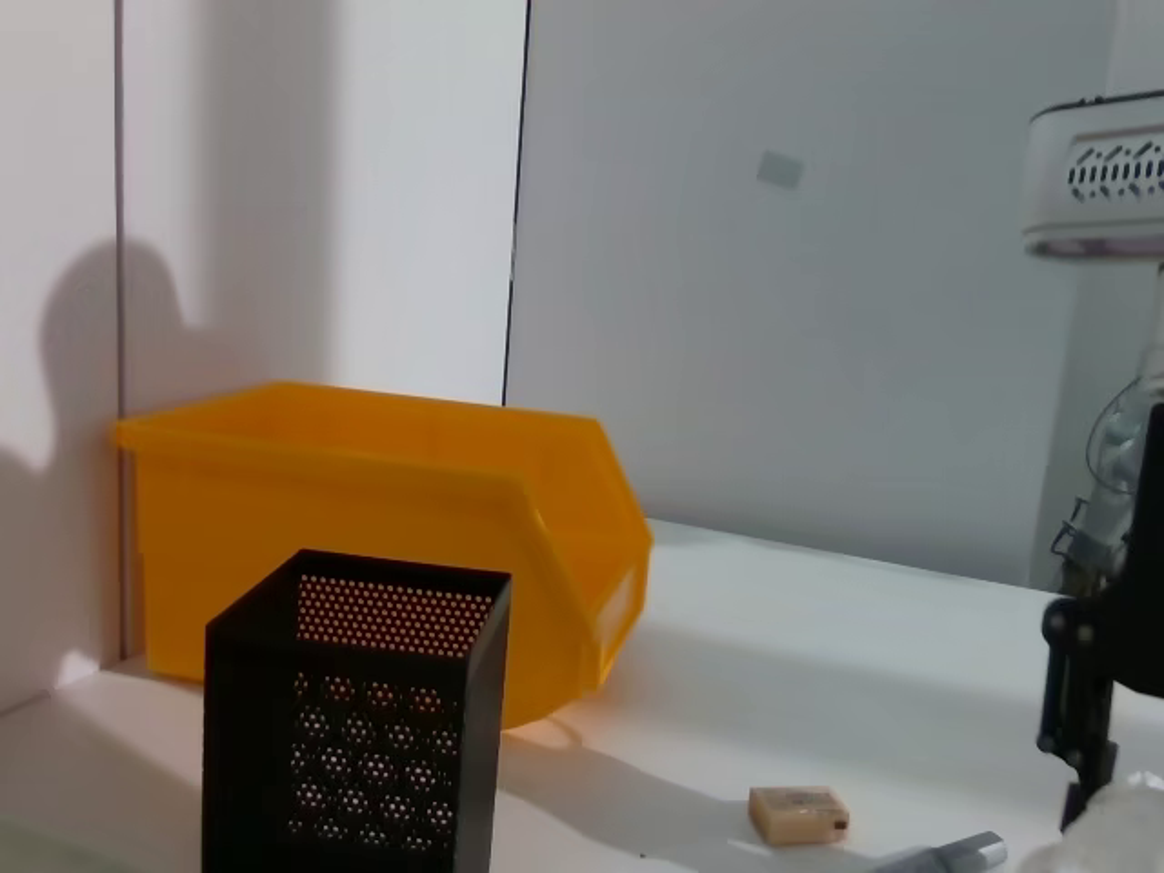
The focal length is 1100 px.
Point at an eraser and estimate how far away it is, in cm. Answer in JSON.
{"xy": [801, 812], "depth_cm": 41.5}
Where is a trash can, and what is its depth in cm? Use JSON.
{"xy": [384, 528], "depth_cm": 45.4}
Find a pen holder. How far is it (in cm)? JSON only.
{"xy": [355, 730], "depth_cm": 29.7}
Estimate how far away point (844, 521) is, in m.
0.826
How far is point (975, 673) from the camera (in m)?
0.592
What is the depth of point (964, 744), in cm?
50.9
